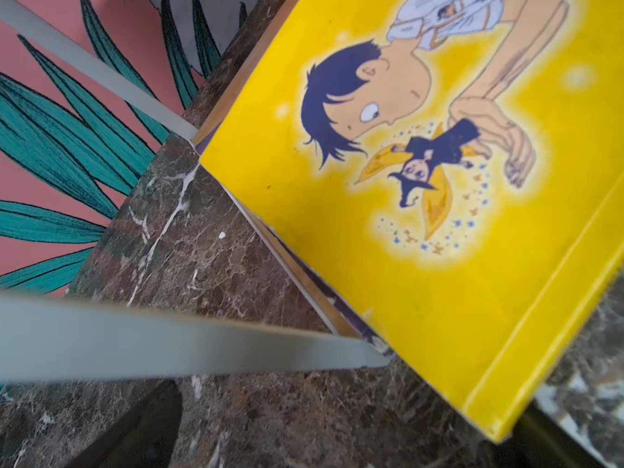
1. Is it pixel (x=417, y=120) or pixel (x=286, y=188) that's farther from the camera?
Pixel (x=286, y=188).
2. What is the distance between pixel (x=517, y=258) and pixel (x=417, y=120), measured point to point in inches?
2.1 in.
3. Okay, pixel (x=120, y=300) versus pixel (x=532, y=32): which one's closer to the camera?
Pixel (x=532, y=32).
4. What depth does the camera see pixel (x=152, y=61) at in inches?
12.5 in.
